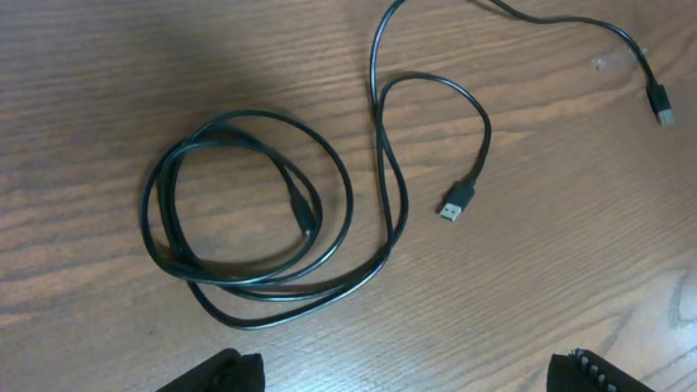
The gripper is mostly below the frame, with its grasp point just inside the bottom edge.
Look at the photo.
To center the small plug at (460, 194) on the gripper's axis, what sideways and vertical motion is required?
4.0 centimetres right and 4.5 centimetres down

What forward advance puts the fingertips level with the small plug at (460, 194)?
22.8 centimetres

